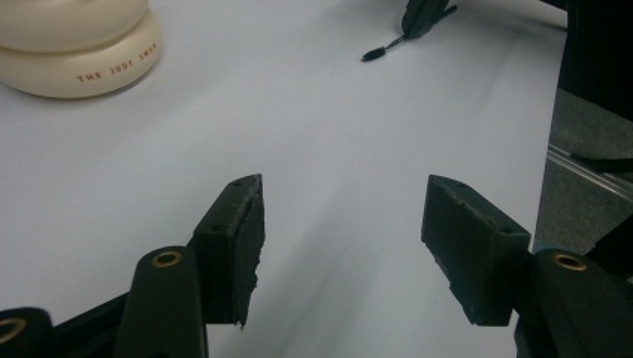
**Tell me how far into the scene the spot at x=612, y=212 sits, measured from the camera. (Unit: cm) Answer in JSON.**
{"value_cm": 103.2}

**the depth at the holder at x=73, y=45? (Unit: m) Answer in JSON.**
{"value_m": 0.174}

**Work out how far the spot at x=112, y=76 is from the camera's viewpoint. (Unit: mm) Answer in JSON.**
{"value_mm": 194}

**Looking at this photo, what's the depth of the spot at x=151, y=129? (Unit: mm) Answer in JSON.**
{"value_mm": 201}

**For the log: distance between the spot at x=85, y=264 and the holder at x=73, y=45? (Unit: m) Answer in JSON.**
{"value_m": 0.117}

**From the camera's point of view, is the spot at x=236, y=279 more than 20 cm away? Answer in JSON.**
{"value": false}

